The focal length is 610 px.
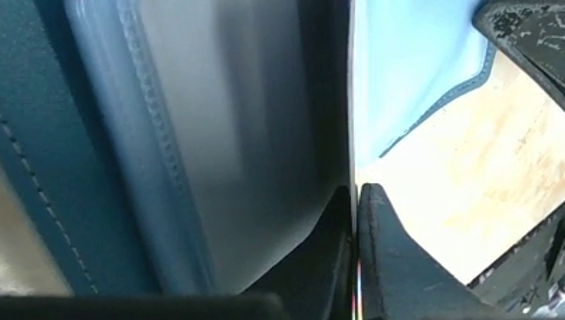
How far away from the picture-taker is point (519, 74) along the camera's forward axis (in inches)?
10.13

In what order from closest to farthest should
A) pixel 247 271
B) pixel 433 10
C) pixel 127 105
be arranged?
pixel 127 105 < pixel 247 271 < pixel 433 10

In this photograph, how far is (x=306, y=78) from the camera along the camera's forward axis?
0.130 metres

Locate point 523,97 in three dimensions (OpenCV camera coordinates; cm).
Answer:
(11.4, -2.9, 27.5)

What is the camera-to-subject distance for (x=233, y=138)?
117 millimetres

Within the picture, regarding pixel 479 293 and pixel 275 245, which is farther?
pixel 479 293

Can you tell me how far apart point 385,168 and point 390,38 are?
0.058m

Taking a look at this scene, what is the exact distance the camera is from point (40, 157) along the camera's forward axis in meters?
0.090

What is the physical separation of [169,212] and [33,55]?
37mm

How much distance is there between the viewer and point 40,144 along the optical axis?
90mm

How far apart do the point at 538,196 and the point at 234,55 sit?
12.61 inches

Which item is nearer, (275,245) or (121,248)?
(121,248)

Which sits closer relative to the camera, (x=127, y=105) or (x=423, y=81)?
(x=127, y=105)

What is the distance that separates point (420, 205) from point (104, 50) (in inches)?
7.05

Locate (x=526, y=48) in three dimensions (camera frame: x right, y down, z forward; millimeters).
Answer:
(78, -36, 185)

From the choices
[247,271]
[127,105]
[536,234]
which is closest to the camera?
[127,105]

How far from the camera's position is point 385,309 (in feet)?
0.250

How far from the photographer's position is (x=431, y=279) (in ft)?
0.287

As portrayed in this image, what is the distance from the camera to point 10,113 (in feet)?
0.278

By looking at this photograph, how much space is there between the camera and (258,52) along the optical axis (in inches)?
4.51

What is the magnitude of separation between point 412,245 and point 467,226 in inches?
8.18

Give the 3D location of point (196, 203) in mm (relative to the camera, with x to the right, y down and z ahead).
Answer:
(-15, 8, 115)
